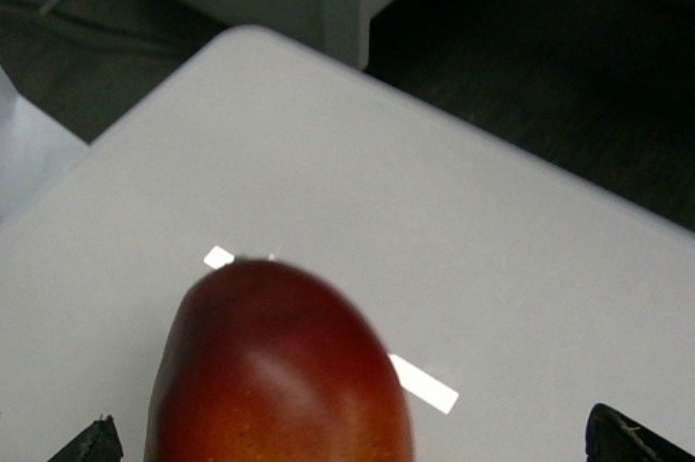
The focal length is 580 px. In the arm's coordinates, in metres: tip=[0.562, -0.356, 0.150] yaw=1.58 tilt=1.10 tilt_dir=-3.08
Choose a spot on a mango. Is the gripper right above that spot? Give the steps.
Mango: pixel (277, 456)
Where the gripper would land: (352, 451)
Gap right in the picture ≈ -0.014 m
Gap up in the picture ≈ -0.001 m
Picture right, in the arm's axes = (cos(yaw), sin(yaw)) = (cos(1.58), sin(1.58)) = (-0.009, 1.000)
Picture up, in the arm's axes = (-sin(yaw), cos(yaw)) = (-1.000, -0.009)
Move = gap right * picture right + gap up * picture up = -0.014 * (-0.009, 1.000) + (-0.001) * (-1.000, -0.009) = (0.001, -0.014) m
Target = tip + move = (0.562, -0.356) + (0.001, -0.014) = (0.563, -0.370) m
Length of the move = sqrt(0.001^2 + (-0.014)^2) = 0.014 m
Lined up (within 0.02 m)? 0.014 < 0.02, so yes
